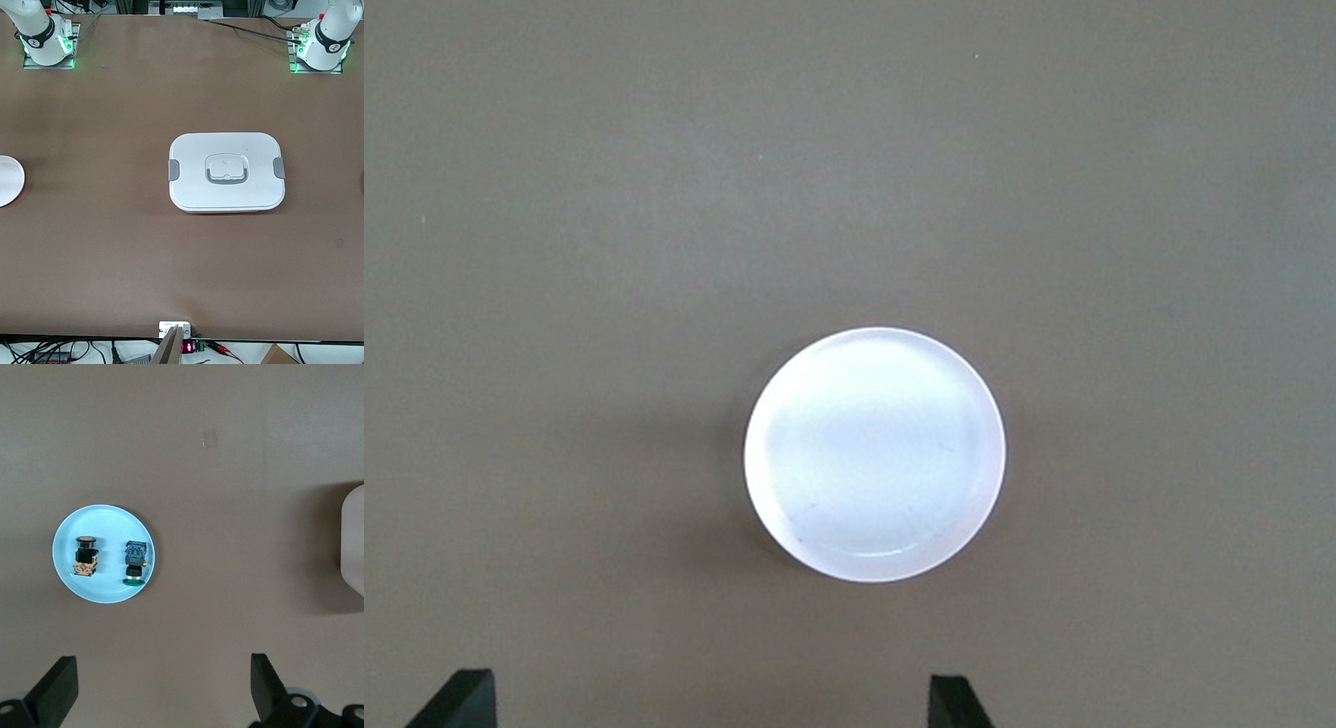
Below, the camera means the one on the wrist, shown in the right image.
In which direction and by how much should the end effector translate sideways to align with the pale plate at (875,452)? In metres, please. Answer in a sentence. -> The lateral shift required before the jaws line up with the pale plate at (875,452) is 0.094 m to the right.
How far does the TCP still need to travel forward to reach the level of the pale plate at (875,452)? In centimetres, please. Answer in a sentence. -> Ignoring sideways offset, the pale plate at (875,452) is ahead of the fingertips along the gripper's axis by 37.7 cm.
